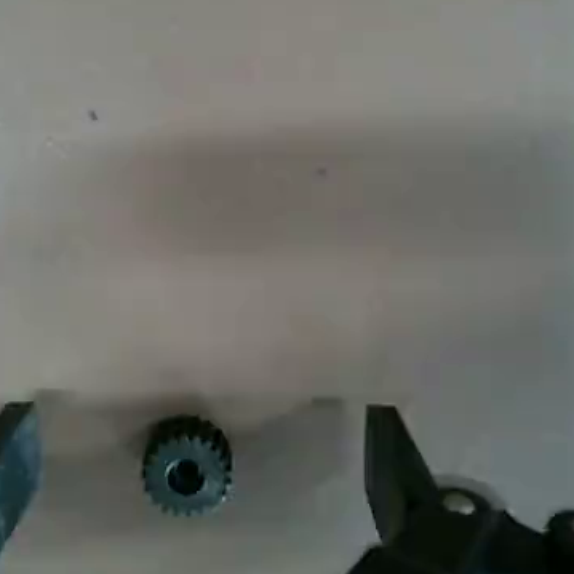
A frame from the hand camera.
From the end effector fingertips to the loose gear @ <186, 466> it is 12 mm.
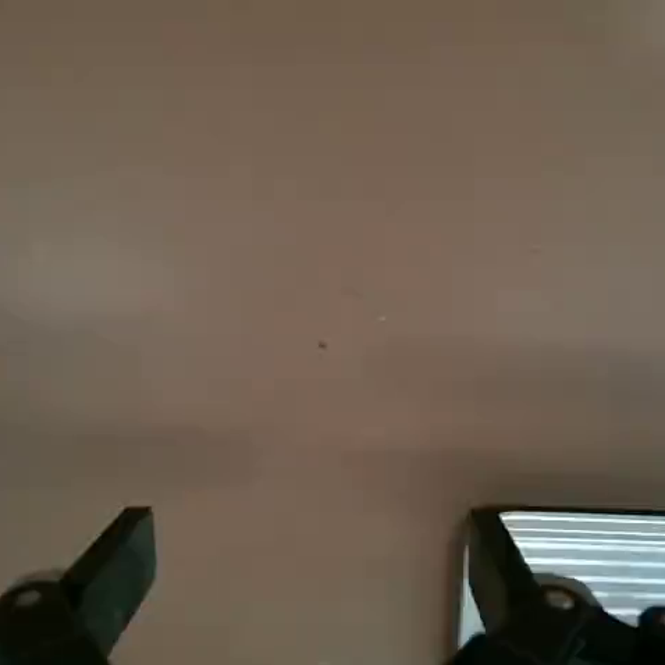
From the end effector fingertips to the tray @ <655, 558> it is 276 mm.
